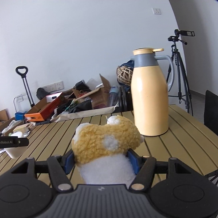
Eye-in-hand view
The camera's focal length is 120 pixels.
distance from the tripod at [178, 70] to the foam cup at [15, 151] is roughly 119.9 centimeters
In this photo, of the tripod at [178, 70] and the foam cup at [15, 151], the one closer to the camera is the foam cup.
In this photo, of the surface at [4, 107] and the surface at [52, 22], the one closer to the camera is the surface at [52, 22].
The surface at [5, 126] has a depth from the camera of 112.1 centimeters.
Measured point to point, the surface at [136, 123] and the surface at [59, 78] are 107.8 centimeters apart.
